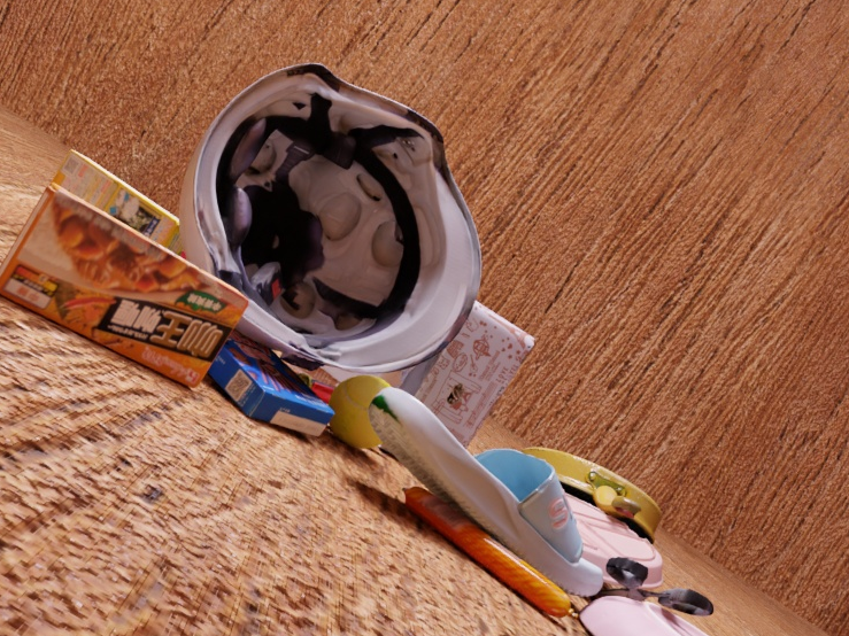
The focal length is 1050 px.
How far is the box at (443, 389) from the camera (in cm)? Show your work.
Opposite edges: (290, 364), (481, 425)
Physical size ≈ 21.2 cm
Apparent size = sqrt((481 - 290)^2 + (425 - 364)^2) = 201 px
Distance from the camera = focal length * physical size / apparent size = 1050 * 21.2 / 201 = 110.7 cm
